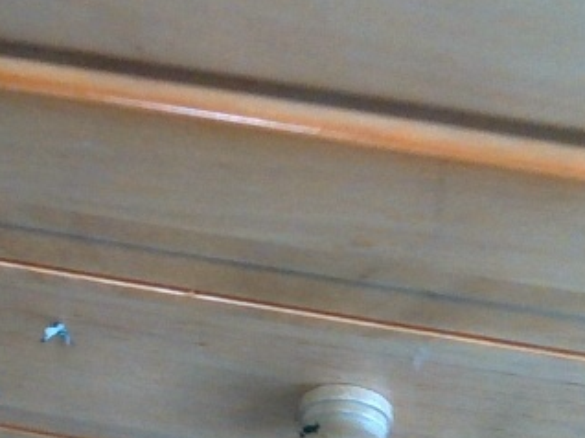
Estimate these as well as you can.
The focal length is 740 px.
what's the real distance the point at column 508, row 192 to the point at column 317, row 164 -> 0.027 m
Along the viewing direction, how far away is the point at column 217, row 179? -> 0.107 m
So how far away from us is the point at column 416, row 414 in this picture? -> 0.151 m
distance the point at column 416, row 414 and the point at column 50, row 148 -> 0.091 m
